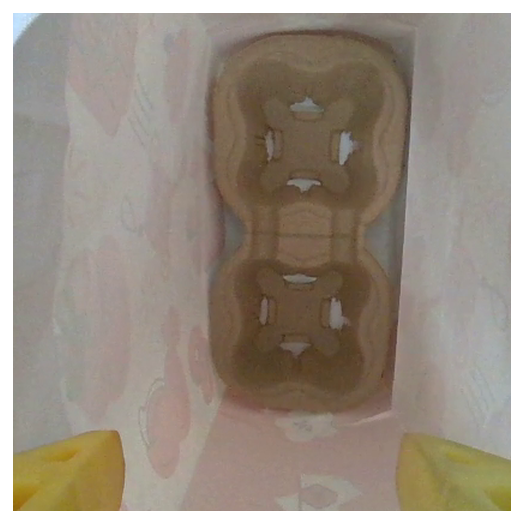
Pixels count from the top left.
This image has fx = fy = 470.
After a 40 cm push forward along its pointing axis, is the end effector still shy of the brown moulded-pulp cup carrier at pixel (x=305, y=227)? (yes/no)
no
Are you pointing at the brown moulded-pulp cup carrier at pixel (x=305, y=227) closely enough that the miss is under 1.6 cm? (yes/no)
no
